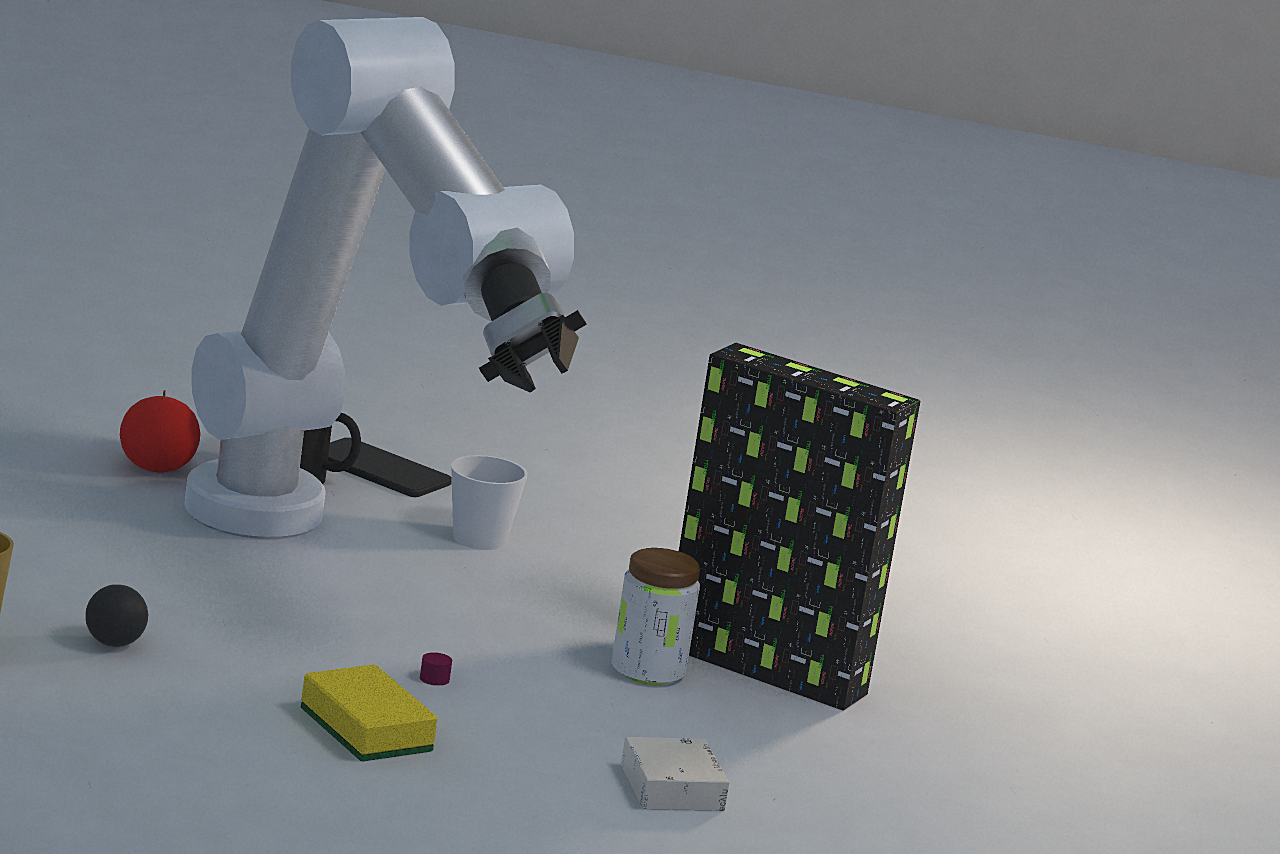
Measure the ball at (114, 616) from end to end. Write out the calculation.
Actual size ≈ 5.6 cm
Endpoints: (94, 637), (138, 593)
Apparent size = √((138 - 94)² + (637 - 593)²) = 62 px
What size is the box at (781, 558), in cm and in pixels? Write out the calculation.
Actual size ≈ 30.7 cm
Endpoints: (760, 680), (816, 368)
Apparent size = √((816 - 760)² + (680 - 368)²) = 317 px
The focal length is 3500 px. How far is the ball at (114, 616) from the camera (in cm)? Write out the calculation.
Depth = focal length × actual size / apparent size = 3500 × 5.6 / 62 = 316.1 cm
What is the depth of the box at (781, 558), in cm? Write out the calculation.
Depth = focal length × actual size / apparent size = 3500 × 30.7 / 317 = 339.0 cm
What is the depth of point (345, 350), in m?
4.043
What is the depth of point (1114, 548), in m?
3.793
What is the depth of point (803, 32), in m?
5.497
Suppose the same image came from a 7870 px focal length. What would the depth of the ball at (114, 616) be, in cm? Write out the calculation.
Depth = focal length × actual size / apparent size = 7870 × 5.6 / 62 = 710.8 cm
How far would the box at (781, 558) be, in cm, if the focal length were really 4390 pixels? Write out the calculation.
Depth = focal length × actual size / apparent size = 4390 × 30.7 / 317 = 425.2 cm
